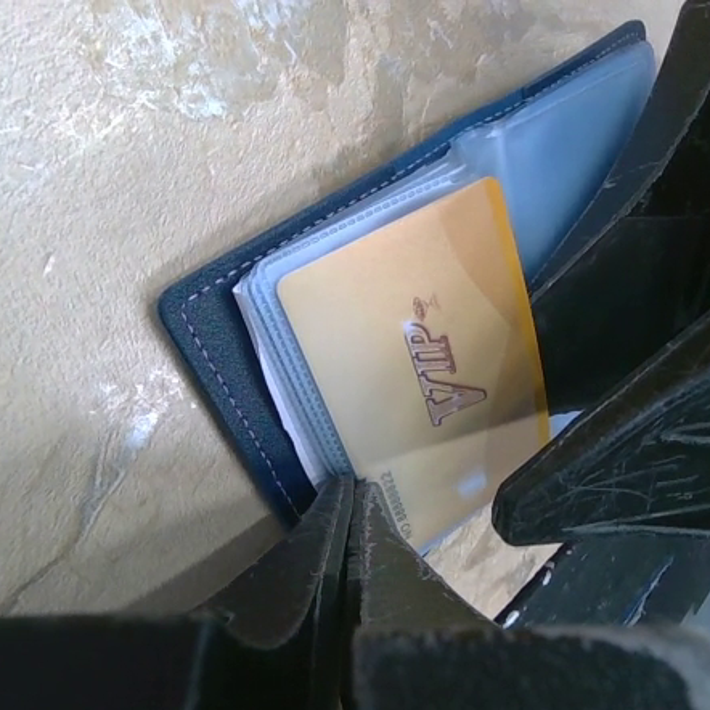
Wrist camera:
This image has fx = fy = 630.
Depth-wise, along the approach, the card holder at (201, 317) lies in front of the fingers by 0.9 cm.
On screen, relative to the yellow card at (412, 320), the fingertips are lower.
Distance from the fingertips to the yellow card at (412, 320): 4.3 cm.
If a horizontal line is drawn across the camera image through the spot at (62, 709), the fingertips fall above it.
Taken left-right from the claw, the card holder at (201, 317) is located 2.7 cm left.
